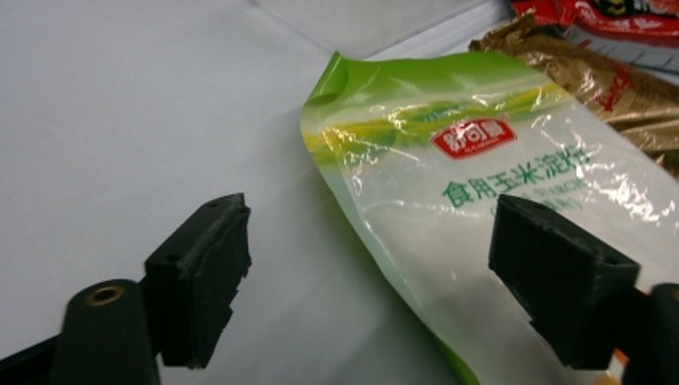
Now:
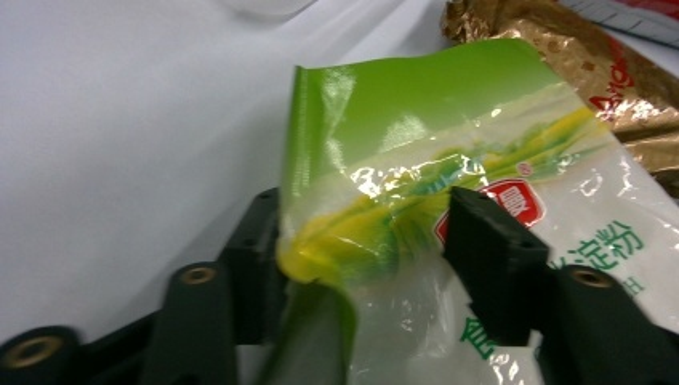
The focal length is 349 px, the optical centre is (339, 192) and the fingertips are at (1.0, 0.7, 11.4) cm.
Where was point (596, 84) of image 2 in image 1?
[600, 88]
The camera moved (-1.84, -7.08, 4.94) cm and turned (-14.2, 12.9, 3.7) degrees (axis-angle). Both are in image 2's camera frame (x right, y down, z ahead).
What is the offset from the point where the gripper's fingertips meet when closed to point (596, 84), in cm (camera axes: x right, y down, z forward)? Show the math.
Match in image 1: (600, 88)
Lens distortion: small
Corrected for the turn = (600, 88) rotated by (14.2, -12.9, -3.7) degrees = (505, -9)
Disparity in y = -9 - 84 = -93 px
Pixels from centre = -9 - 192 = -201 px
Depth = (focal length · move down - pixels from centre · move ahead) / disparity = (349 · (-7.08) - (-201) · 4.94) / (-93) = (-2470.92 - (-992.94)) / (-93) = -1477.98 / (-93) = 15.9 cm
Right of the camera ≈ 11.9 cm
Down from the camera ≈ -5.0 cm
Offset = (right, down, depth) - fingertips = (11.9, -5.0, 15.9) - (1.0, 0.7, 11.4) = (10.9, -5.7, 4.5) cm
Is that point where the fingertips would close? no
